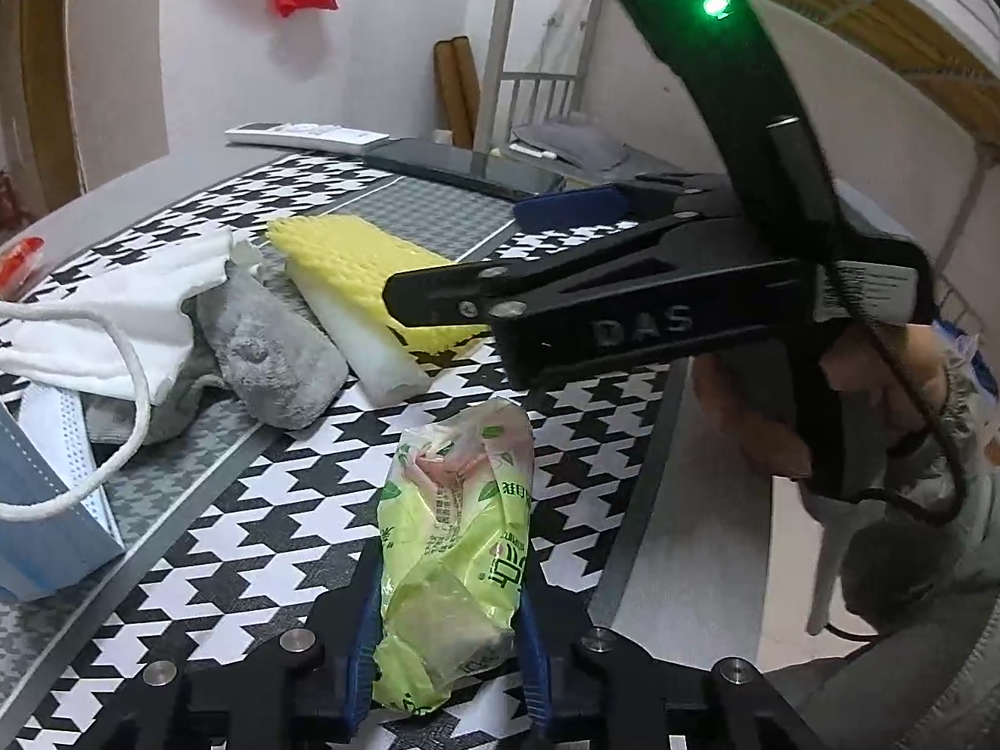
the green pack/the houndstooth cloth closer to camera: the green pack
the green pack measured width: 0.03 meters
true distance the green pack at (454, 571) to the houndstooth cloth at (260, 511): 0.07 meters
